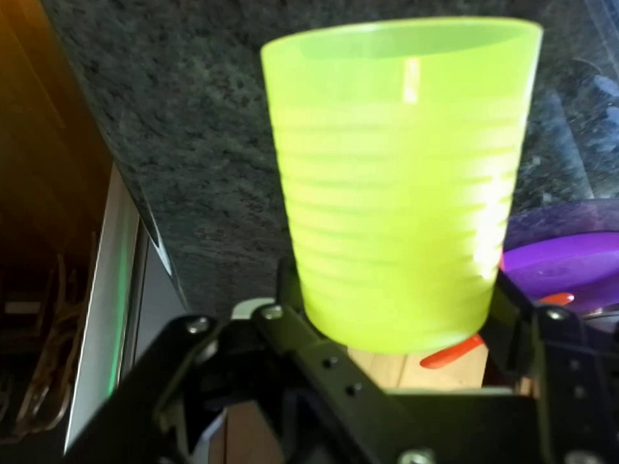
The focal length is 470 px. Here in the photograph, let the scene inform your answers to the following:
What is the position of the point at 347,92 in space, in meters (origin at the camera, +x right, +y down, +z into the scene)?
(0.008, -0.029, 0.100)

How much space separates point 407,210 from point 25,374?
2959mm

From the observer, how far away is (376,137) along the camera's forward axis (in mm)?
103

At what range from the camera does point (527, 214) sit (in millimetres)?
351

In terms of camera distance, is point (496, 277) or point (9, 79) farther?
point (9, 79)

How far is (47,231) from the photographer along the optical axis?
2.33 meters

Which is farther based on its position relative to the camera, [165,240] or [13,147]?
[13,147]

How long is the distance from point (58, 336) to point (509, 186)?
2720 millimetres

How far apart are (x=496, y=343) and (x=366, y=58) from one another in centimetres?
9.5

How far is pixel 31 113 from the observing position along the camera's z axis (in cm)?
155.6

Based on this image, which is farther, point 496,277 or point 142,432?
point 496,277

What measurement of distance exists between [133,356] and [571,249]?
556 mm

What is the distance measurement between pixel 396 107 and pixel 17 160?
6.738ft

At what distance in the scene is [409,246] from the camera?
0.378ft

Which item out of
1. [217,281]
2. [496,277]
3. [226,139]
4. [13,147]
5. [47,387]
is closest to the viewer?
[496,277]

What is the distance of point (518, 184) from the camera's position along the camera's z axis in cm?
31.2

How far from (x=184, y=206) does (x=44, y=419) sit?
7.703 feet

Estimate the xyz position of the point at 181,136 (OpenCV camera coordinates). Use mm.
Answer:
(-68, -51, 250)

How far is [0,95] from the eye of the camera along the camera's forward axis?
147.9cm

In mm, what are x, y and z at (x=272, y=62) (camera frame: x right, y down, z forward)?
(-9, -40, 111)

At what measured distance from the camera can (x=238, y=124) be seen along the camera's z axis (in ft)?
0.80

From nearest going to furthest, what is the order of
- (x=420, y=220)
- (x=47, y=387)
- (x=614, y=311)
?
1. (x=420, y=220)
2. (x=614, y=311)
3. (x=47, y=387)

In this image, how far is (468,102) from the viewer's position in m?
0.10
